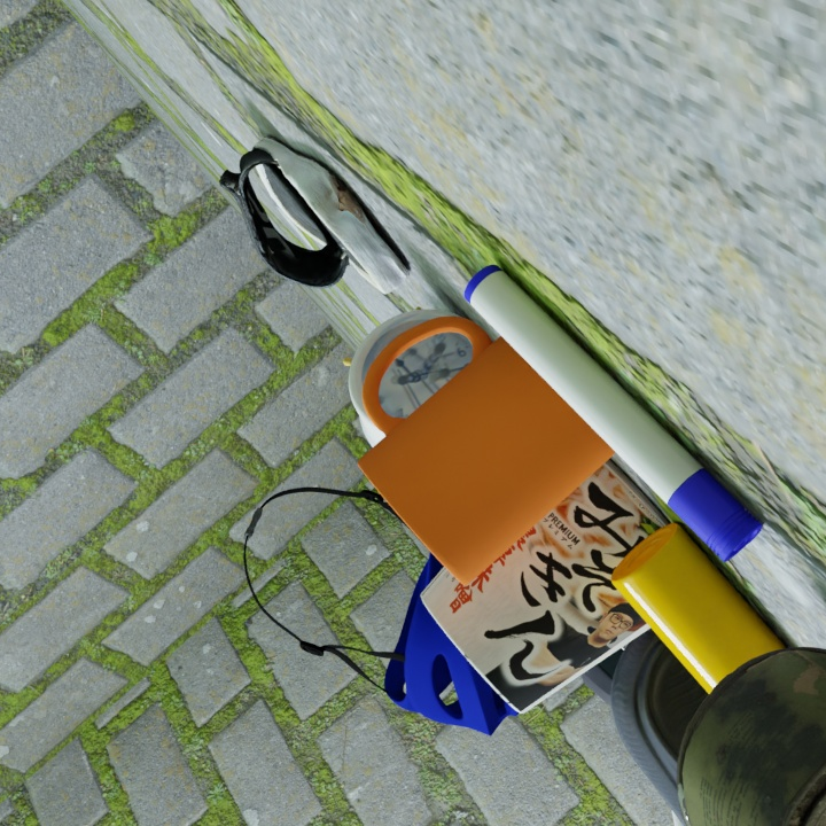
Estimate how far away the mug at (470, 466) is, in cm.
49.9
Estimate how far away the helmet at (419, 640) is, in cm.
75.2
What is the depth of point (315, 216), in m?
0.69
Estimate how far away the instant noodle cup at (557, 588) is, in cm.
58.3
